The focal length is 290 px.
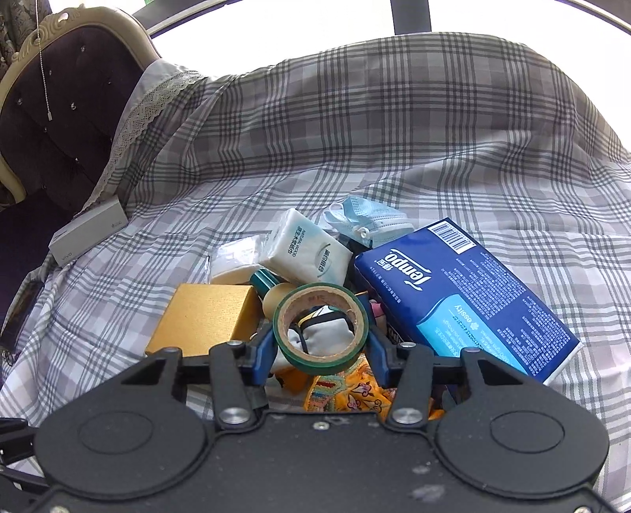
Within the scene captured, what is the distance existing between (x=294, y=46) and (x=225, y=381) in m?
0.685

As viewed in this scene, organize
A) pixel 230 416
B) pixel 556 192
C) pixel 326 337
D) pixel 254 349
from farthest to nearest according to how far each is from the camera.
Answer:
pixel 556 192
pixel 326 337
pixel 254 349
pixel 230 416

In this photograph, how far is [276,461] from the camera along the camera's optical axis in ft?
0.143

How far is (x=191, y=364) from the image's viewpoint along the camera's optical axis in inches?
3.29

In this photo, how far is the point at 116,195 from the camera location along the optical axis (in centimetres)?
51.5

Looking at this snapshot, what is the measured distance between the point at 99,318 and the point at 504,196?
574 millimetres

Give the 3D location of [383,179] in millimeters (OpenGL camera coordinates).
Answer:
(87, 115, -409)

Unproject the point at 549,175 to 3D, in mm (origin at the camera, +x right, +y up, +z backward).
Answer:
(355, 131, -346)

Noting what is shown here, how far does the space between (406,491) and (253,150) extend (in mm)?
510

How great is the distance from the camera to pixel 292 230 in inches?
9.33

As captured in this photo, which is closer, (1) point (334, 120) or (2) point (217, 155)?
(1) point (334, 120)

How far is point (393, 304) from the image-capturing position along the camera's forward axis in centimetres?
19.3

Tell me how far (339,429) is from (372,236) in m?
0.213

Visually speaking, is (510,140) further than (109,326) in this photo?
Yes

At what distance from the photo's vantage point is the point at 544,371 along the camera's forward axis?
0.422 ft

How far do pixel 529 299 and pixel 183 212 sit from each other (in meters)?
0.488

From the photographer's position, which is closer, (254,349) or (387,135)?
(254,349)

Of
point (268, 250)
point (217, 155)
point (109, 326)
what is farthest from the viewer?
point (217, 155)

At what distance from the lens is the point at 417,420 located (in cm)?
5.4

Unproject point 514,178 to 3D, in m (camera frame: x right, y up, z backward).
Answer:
(0.287, 0.122, -0.363)

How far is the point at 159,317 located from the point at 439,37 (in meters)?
0.540

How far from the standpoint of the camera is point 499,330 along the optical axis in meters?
0.156

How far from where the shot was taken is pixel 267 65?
1.411 ft
